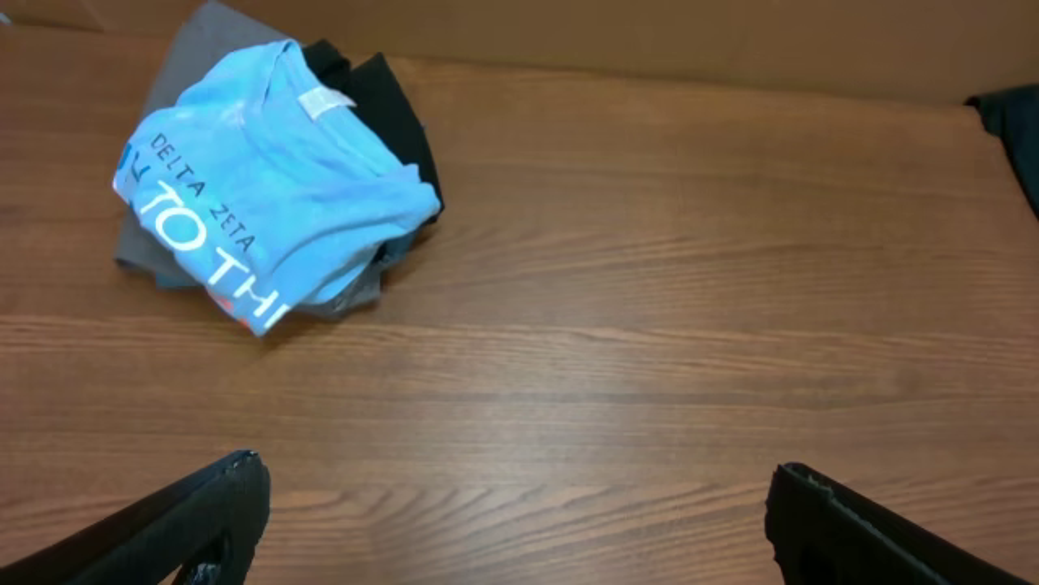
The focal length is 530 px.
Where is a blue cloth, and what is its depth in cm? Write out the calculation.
Pixel: (262, 181)
Edge pixels: (182, 94), (356, 276)
Size in the image = √((356 - 182)² + (276 - 94)²) = 252 px
True size ≈ 22.7 cm
Depth = focal length × true size / size in the image = 530 × 22.7 / 252 = 47.7 cm
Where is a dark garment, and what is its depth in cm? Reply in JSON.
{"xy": [1008, 108], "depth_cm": 80.2}
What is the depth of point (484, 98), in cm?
68.5
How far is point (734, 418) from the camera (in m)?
0.561
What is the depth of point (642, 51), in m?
0.703
